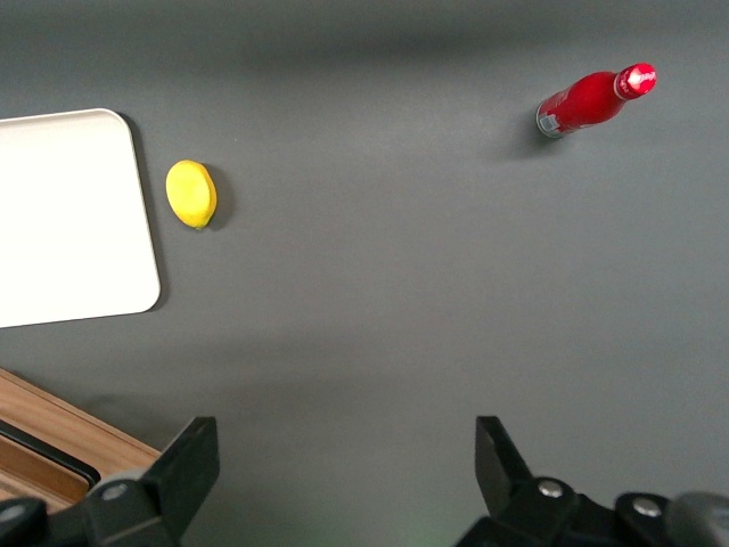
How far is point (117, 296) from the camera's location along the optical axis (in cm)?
59.9

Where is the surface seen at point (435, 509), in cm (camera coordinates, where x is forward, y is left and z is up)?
(66.5, -10.0, -36.0)

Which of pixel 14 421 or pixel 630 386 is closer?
pixel 14 421

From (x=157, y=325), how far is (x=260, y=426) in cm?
20.5

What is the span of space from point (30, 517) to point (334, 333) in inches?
20.78

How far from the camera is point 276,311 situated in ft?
2.001

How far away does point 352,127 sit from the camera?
22.52 inches

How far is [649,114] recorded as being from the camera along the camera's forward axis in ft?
1.891

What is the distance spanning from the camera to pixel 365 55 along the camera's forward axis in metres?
0.558

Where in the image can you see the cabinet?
[46, 450]

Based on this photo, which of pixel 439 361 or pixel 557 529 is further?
pixel 439 361

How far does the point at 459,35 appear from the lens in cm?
55.6

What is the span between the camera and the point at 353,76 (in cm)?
56.2

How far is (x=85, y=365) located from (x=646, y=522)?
707mm

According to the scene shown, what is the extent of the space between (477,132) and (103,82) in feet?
1.601

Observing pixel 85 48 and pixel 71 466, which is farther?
pixel 85 48

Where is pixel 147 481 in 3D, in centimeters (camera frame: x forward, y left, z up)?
(10.7, 5.4, -5.1)

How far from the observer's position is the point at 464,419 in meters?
0.641
